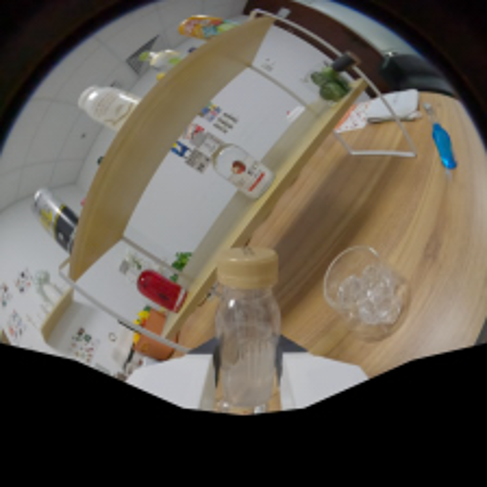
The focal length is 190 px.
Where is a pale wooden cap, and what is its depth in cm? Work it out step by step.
Position in the image: (242, 268)
Edges: (218, 268), (277, 268)
Apparent size = 277 − 218 = 59 px
Real size ≈ 2.9 cm
Depth = focal length × real size / apparent size = 190 × 2.9 / 59 = 9.3 cm
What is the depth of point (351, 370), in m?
0.061
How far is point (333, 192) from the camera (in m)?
0.366
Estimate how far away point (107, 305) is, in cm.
91.6
